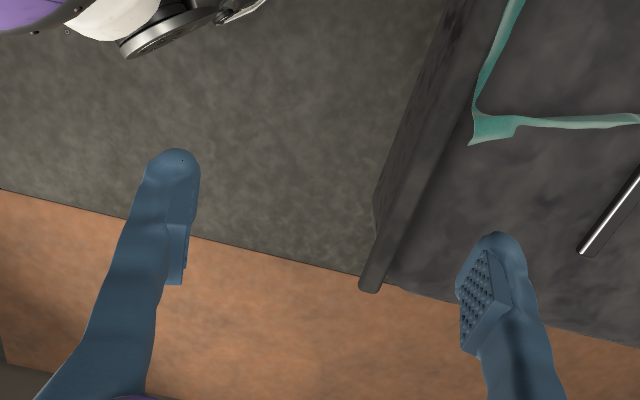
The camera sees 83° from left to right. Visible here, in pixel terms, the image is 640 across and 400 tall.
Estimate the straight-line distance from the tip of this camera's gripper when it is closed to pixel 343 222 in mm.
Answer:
1280

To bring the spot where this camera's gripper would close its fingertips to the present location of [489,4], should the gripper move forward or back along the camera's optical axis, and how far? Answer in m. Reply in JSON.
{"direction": "forward", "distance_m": 0.171}

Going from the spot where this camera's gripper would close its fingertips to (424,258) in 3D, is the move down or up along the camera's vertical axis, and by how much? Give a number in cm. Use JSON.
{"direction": "down", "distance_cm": 6.2}

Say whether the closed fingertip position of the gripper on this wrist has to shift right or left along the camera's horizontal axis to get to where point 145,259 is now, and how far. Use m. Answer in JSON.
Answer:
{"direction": "left", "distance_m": 0.046}

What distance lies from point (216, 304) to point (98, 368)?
1703 millimetres

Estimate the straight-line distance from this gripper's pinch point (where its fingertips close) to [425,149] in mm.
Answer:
262

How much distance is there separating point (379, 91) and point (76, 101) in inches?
40.43

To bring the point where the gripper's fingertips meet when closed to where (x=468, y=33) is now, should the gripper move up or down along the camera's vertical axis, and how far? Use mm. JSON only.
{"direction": "up", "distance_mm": 155}

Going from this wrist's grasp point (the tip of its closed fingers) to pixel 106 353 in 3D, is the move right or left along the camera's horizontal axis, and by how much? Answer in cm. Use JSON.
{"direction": "left", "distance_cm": 4.2}

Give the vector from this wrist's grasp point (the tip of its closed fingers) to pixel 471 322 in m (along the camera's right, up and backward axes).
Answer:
(0.040, -0.029, 0.025)

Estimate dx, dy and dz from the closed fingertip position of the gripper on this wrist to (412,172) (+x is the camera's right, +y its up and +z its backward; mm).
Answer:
(92, 38, -248)

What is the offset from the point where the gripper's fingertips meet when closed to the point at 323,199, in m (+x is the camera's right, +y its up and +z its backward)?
(0.007, 0.010, -1.231)

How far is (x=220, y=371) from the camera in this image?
6.125 ft

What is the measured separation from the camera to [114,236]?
1.490 metres

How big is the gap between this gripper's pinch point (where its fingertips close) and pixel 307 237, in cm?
132.6

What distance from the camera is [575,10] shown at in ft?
0.995

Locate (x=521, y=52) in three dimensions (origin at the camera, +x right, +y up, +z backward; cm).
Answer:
(18.2, 13.3, -32.6)

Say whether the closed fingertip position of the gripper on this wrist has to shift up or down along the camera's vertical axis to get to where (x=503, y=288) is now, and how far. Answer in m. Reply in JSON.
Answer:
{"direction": "down", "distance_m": 0.018}

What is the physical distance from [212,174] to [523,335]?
133.3cm

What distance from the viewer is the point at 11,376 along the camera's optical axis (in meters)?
1.878
